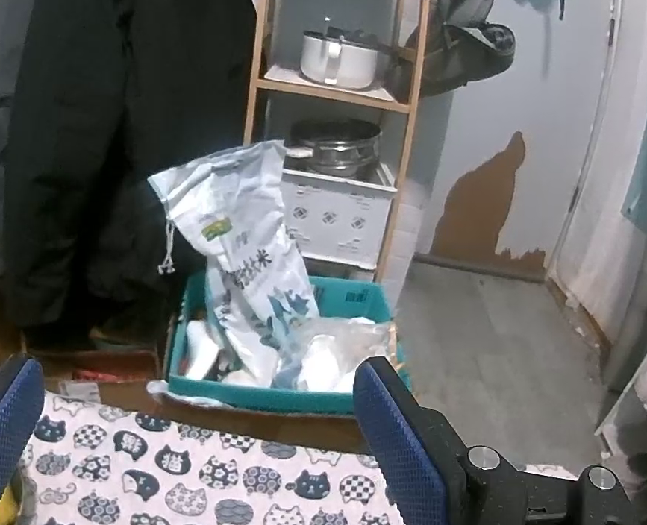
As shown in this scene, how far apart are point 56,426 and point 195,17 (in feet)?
2.242

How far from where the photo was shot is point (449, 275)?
1.780 meters

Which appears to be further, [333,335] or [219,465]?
[333,335]

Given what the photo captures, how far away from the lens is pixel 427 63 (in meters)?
0.808

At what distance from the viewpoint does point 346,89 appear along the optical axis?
0.783 m

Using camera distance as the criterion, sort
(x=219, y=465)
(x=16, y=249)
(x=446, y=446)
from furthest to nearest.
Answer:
(x=16, y=249) > (x=219, y=465) > (x=446, y=446)

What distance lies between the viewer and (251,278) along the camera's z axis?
2.158 feet

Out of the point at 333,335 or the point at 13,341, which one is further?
the point at 13,341

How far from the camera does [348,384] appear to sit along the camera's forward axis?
25.77 inches

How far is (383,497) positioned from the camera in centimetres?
46.6

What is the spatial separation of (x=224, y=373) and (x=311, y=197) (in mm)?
338

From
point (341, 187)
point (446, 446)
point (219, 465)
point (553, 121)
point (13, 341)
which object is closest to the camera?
point (446, 446)

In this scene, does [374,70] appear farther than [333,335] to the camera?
Yes

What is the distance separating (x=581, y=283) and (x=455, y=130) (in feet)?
2.653

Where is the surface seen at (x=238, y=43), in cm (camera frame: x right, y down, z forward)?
(-14.4, -41.3, 79.2)

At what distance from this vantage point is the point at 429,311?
1.533 metres

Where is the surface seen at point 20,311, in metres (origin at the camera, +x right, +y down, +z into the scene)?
(-0.468, 0.083, 0.608)

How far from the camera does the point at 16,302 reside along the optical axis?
1.968 feet

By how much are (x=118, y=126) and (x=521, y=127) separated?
1467 mm

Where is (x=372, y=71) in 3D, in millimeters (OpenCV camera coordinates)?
(105, -350, 814)

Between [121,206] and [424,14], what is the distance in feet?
2.031

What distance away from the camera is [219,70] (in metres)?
0.740

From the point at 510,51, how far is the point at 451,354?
0.890 metres
